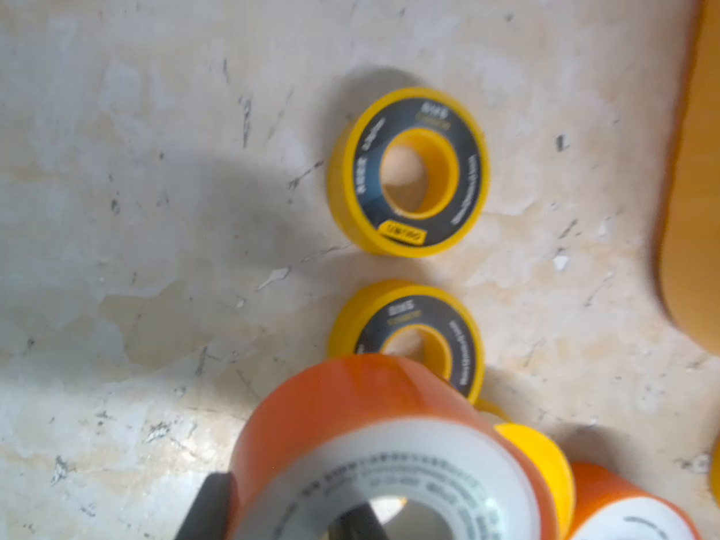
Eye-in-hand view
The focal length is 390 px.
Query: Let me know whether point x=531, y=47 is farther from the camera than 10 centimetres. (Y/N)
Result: Y
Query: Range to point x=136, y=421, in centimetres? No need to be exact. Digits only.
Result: 13
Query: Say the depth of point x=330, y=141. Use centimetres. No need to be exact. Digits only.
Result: 15
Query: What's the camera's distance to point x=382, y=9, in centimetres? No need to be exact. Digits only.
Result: 15
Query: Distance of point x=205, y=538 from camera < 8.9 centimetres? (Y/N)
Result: Y
